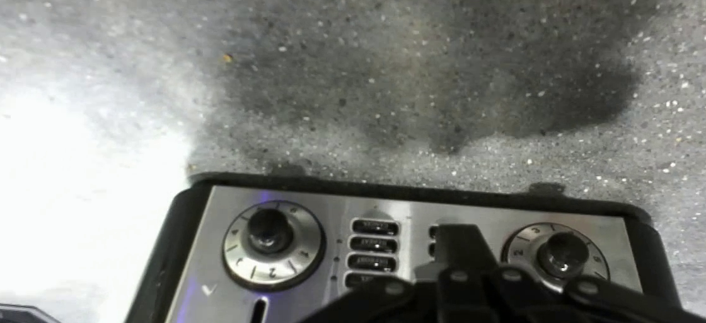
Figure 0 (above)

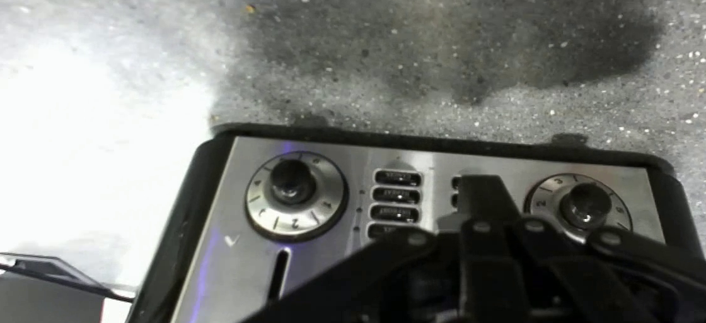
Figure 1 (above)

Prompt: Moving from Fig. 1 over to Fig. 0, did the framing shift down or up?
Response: Up.

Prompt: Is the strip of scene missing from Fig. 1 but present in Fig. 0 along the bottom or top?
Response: Top.

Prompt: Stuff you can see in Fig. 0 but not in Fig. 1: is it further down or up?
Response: Up.

